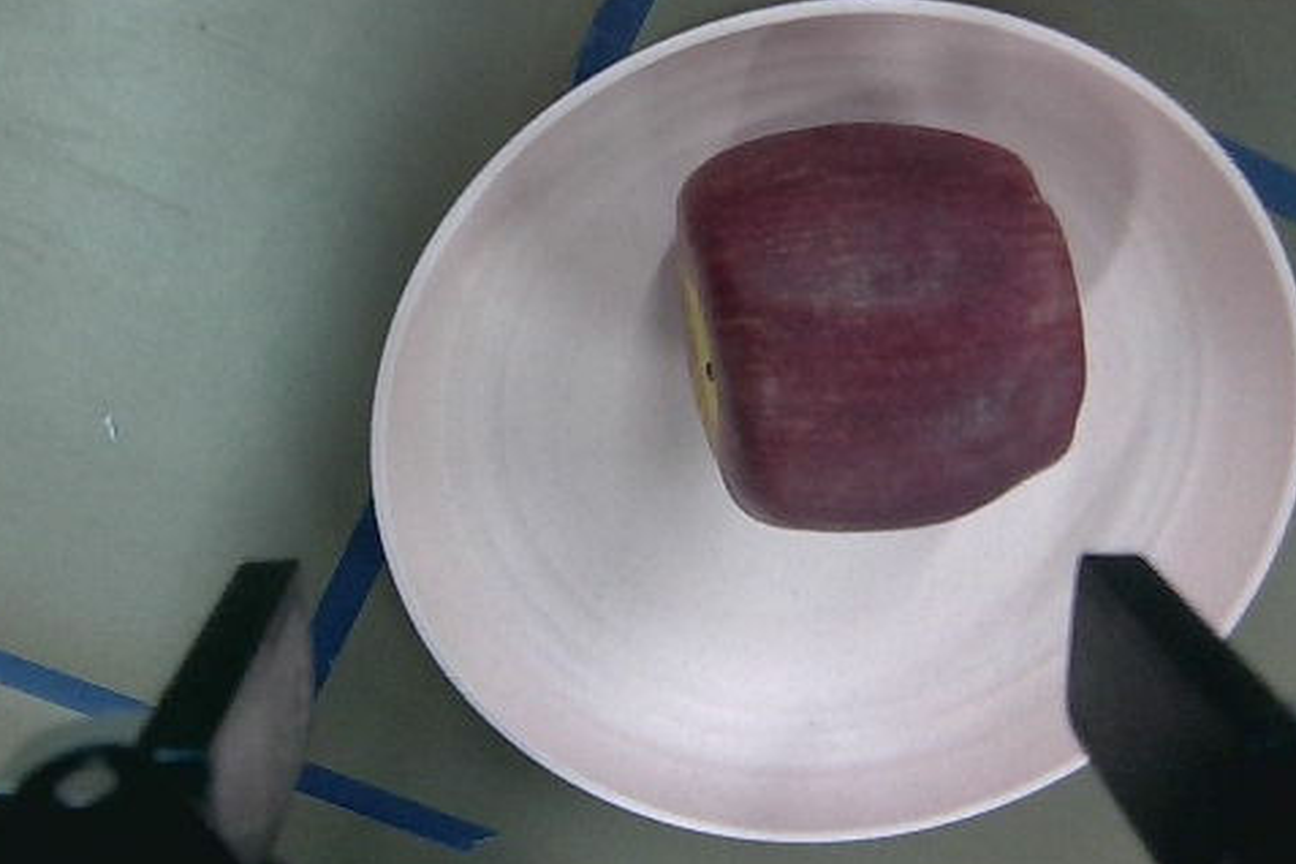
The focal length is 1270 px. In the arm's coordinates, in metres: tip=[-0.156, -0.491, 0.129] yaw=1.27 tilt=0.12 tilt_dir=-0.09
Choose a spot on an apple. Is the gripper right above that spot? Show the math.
Apple: at (876, 270)
Going straight down, the gripper lands at: (641, 282)
Error right in the image ≈ 0.036 m
Error up in the image ≈ 0.023 m
Image right, in the arm's axes = (cos(yaw), sin(yaw)) = (cos(1.27), sin(1.27)) = (0.296, 0.955)
Image up, in the arm's axes = (-sin(yaw), cos(yaw)) = (-0.955, 0.296)
Move = error right × image right + error up × image up = 0.036 × (0.296, 0.955) + 0.023 × (-0.955, 0.296) = (-0.011, 0.041) m
Goal = tip + move = (-0.156, -0.491) + (-0.011, 0.041) = (-0.167, -0.450) m
Distance to move = √((-0.011)² + 0.041²) = 0.042 m
Lined up (within 0.02 m)? 0.042 ≥ 0.02, so no
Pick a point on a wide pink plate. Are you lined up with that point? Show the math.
Wide pink plate: at (724, 672)
Going straight down, the gripper lands at: (641, 282)
Error right in the image ≈ 0.018 m
Error up in the image ≈ -0.100 m
Image right, in the arm's axes = (cos(yaw), sin(yaw)) = (cos(1.27), sin(1.27)) = (0.296, 0.955)
Image up, in the arm's axes = (-sin(yaw), cos(yaw)) = (-0.955, 0.296)
Move = error right × image right + error up × image up = 0.018 × (0.296, 0.955) + (-0.100) × (-0.955, 0.296) = (0.101, -0.012) m
Goal = tip + move = (-0.156, -0.491) + (0.101, -0.012) = (-0.055, -0.503) m
Distance to move = √(0.101² + (-0.012)²) = 0.102 m
Lined up (within 0.02 m)? 0.102 ≥ 0.02, so no
